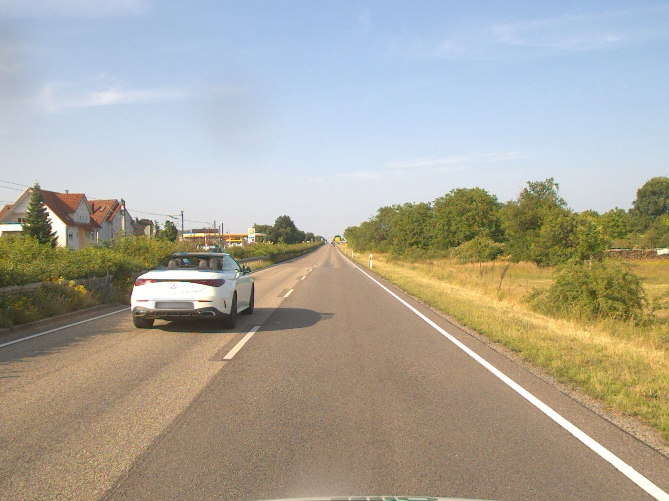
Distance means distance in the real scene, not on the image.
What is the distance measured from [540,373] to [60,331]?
8.26 metres

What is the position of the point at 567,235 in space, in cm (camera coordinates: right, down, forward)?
(1735, -108, 4992)

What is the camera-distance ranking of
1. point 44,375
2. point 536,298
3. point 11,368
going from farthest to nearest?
point 536,298, point 11,368, point 44,375

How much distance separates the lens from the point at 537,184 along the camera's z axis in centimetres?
5687

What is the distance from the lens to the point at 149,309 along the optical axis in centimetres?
1077

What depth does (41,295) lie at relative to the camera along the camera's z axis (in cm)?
1331

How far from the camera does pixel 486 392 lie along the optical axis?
7.20 m

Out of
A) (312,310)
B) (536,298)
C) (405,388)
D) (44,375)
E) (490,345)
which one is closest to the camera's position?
(405,388)

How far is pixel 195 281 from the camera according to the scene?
429 inches

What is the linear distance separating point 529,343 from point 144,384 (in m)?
6.28

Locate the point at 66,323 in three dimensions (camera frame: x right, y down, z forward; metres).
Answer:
(-5.27, 1.36, 13.39)

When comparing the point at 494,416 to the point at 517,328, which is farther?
the point at 517,328

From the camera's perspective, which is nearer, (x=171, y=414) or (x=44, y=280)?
(x=171, y=414)

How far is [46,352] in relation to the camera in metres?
9.69

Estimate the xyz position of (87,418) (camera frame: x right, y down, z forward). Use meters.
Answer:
(-2.17, 1.41, 5.99)

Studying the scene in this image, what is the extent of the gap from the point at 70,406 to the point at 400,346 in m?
5.36

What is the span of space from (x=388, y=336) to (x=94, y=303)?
772 centimetres

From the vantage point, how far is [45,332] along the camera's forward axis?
11.9m

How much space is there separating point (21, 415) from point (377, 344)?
5789 mm

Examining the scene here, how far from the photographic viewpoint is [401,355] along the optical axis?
9.72 m

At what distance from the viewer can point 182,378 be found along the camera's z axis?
790cm

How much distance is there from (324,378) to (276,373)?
753mm
